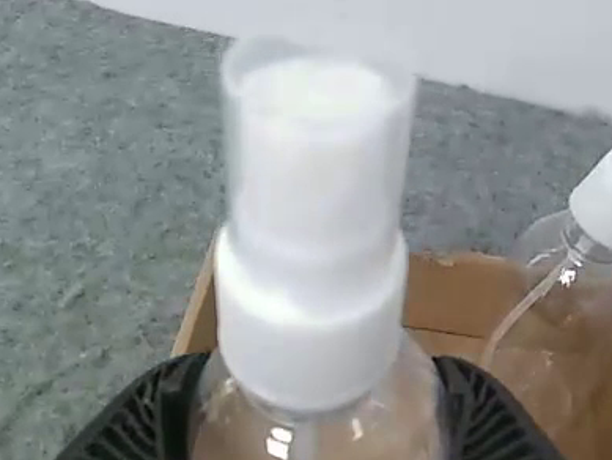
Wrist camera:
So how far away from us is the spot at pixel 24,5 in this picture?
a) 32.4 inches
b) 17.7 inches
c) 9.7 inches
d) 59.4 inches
b)
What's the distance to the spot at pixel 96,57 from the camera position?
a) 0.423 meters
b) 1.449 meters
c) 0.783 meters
a)
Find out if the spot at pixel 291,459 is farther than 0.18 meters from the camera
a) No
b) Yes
a)
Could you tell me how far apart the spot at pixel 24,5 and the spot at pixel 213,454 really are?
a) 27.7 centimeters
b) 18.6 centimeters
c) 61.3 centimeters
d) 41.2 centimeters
d)
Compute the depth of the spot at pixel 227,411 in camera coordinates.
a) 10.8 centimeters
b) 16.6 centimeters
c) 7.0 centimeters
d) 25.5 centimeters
a)
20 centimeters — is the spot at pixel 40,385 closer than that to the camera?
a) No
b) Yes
a)
